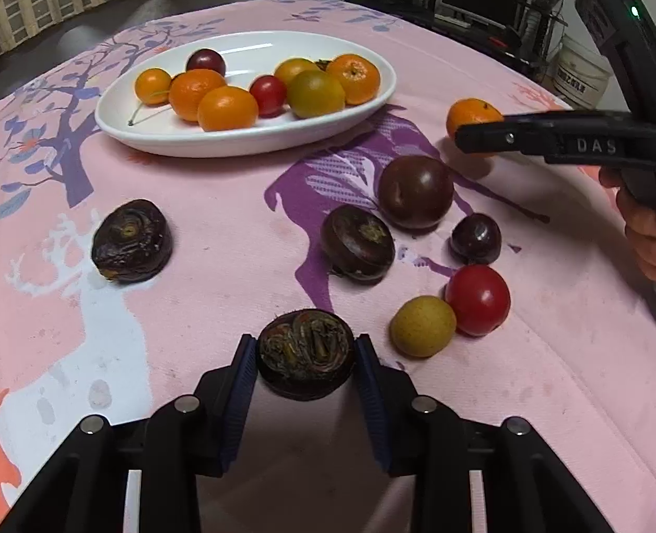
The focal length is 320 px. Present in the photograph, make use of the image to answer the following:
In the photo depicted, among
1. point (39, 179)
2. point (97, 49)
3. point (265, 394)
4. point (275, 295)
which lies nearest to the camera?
point (265, 394)

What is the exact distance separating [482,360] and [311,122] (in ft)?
0.491

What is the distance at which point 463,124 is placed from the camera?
17.6 cm

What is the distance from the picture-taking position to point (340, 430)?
112mm

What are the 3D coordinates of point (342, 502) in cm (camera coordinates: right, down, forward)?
(0.7, 8.7, 9.5)

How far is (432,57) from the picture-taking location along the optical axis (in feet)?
1.114

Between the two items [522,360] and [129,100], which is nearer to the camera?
[522,360]

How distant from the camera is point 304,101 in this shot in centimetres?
19.7

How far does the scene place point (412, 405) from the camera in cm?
7.5

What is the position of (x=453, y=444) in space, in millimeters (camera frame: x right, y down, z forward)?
(29, 40, 61)

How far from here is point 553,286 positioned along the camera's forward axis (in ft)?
0.510

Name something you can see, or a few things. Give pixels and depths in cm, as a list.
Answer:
- wrinkled dark fruit [306,355]: 11.1 cm
- desk [215,287]: 14.6 cm

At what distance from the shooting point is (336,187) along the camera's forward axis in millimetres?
187

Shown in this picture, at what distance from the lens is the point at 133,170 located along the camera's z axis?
0.182 metres

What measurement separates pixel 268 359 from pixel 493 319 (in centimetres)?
9.4

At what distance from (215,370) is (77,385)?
84mm

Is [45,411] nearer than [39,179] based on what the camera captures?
Yes

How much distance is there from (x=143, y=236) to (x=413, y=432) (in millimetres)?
141
